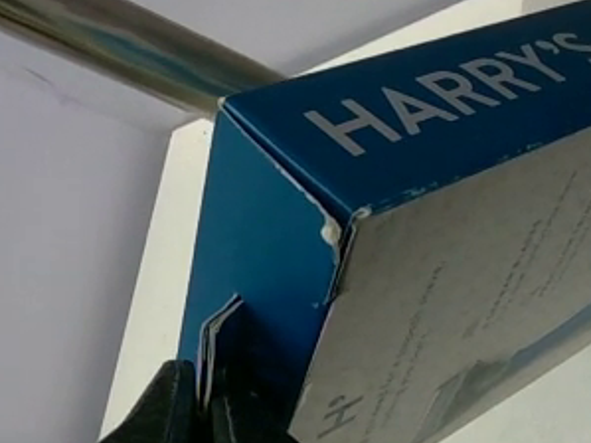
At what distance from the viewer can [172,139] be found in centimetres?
89.1

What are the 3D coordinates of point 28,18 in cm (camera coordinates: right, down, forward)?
(-8.0, -6.1, 23.0)

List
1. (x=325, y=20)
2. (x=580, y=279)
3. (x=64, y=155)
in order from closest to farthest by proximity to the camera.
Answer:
(x=580, y=279), (x=325, y=20), (x=64, y=155)

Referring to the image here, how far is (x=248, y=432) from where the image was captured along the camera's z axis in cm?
10.1

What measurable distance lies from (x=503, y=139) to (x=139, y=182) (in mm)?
823

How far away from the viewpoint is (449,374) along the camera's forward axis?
6.93 inches

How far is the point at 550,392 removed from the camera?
0.389 metres

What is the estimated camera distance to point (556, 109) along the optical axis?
14.4 centimetres

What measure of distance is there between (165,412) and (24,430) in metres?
0.781

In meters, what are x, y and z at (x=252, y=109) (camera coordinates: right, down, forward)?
(-0.007, -0.017, 0.124)

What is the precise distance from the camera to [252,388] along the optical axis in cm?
13.3

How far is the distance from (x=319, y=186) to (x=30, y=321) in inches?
30.78

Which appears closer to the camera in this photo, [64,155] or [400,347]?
[400,347]

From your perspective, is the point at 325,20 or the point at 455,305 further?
the point at 325,20

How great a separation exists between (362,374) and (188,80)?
145mm

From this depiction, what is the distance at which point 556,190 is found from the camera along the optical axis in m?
0.150

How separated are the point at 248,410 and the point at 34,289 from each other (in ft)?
2.553

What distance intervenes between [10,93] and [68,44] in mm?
656

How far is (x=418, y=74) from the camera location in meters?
0.143

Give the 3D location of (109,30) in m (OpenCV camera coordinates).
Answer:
(-0.058, -0.060, 0.242)

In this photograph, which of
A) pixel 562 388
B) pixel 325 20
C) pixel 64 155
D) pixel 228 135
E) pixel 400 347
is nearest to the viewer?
pixel 228 135

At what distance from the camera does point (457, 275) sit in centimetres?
14.3

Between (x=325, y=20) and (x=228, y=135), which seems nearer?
(x=228, y=135)
